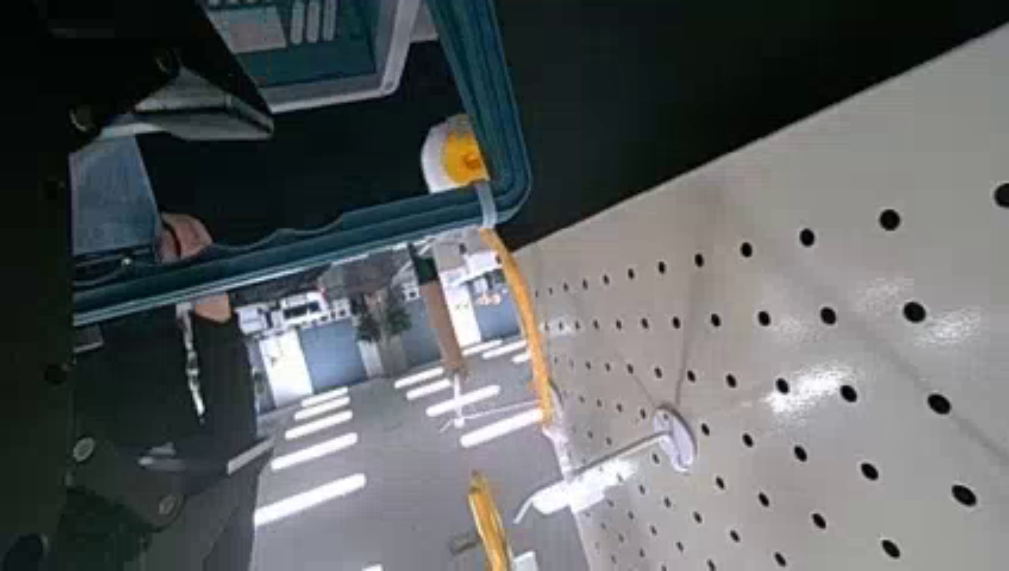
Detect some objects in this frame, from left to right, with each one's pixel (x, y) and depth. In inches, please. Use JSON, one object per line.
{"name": "teal plastic basket", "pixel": [467, 29], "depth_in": 6.6}
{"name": "white pegboard", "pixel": [824, 300], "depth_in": 7.1}

